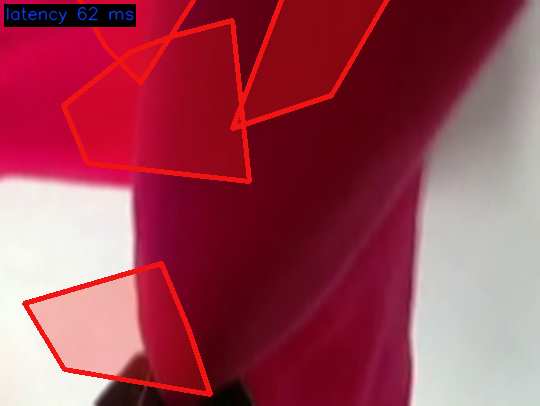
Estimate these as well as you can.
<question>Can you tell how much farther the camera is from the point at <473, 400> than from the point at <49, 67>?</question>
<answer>72 mm</answer>
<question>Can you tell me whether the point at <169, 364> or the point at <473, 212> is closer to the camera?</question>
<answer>the point at <169, 364></answer>
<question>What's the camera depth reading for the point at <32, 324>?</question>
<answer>427 mm</answer>
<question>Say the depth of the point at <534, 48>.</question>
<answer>251 mm</answer>
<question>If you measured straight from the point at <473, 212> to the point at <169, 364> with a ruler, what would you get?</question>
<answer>192 mm</answer>
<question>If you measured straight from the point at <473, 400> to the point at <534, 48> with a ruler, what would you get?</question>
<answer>177 mm</answer>
